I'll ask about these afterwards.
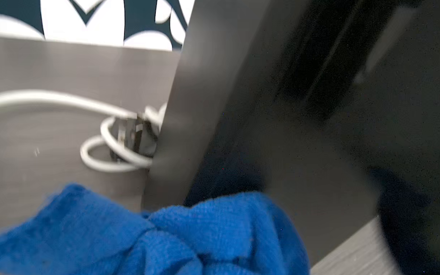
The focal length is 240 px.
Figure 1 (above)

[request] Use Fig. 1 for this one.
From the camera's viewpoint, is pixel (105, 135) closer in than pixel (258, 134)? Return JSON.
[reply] {"answer": false}
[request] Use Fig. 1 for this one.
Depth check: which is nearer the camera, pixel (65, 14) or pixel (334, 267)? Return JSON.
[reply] {"answer": "pixel (334, 267)"}
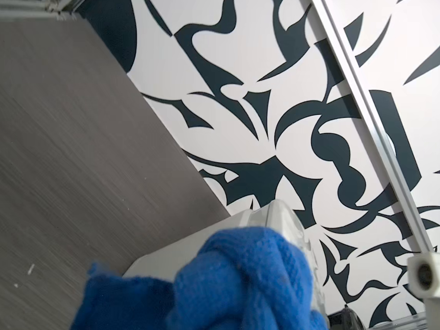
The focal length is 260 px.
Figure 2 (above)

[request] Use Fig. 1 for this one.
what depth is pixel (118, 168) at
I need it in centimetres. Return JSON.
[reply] {"answer_cm": 21.0}
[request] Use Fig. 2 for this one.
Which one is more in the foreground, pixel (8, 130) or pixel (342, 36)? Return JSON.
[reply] {"answer": "pixel (8, 130)"}
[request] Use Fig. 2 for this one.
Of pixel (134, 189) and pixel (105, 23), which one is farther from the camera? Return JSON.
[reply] {"answer": "pixel (105, 23)"}
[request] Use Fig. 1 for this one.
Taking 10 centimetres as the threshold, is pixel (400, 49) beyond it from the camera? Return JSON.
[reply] {"answer": false}
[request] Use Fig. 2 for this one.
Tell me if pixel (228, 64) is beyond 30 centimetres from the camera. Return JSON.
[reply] {"answer": true}
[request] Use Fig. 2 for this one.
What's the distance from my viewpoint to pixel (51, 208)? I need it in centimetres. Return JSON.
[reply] {"answer_cm": 33.0}
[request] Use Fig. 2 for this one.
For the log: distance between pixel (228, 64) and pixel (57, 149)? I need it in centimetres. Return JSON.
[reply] {"answer_cm": 34.2}
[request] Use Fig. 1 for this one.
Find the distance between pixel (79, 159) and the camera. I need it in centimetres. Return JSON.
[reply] {"answer_cm": 20.7}
